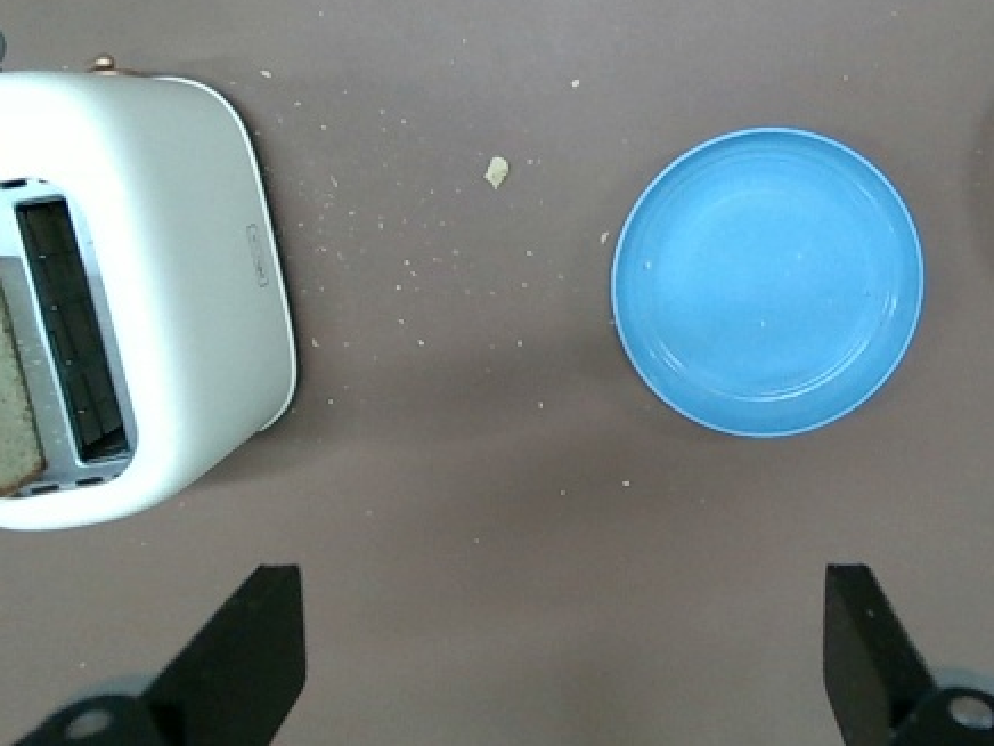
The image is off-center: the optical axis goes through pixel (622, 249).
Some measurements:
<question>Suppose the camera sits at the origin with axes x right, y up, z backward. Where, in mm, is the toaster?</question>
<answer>-242, 31, -410</answer>
